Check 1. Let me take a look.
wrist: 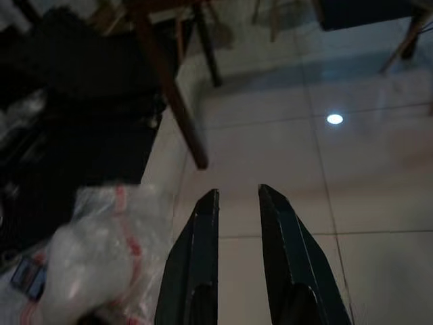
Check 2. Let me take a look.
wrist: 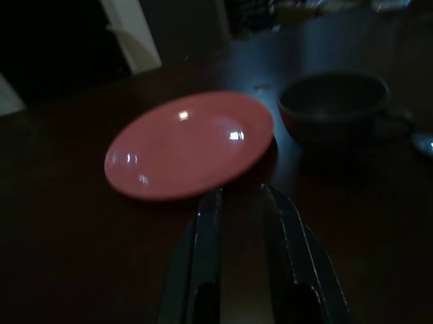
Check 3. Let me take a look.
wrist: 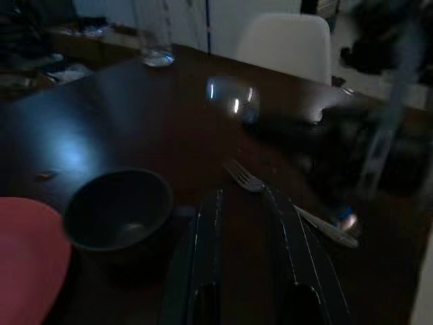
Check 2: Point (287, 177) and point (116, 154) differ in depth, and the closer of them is point (287, 177).
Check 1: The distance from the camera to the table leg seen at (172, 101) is 87.1 centimetres.
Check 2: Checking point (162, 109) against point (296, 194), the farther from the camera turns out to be point (162, 109).
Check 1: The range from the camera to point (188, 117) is 94.6 centimetres.
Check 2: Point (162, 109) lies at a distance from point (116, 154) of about 11.5 centimetres.
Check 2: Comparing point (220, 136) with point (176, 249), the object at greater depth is point (220, 136).
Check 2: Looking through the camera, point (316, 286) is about 6.2 centimetres away.
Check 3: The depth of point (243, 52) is 89.8 centimetres.
